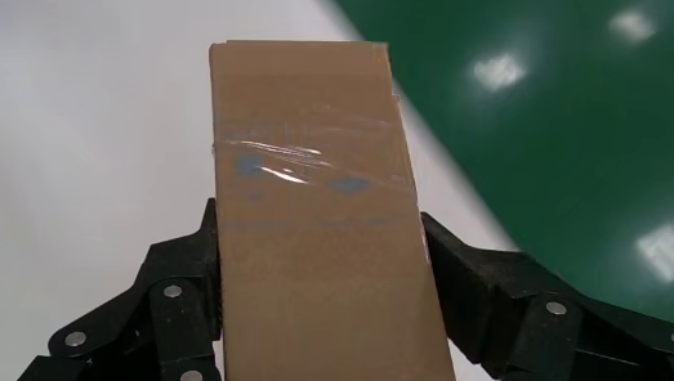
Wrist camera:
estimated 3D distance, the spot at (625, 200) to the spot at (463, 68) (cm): 22.8
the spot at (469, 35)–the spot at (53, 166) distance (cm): 48.4
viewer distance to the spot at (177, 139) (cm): 50.8
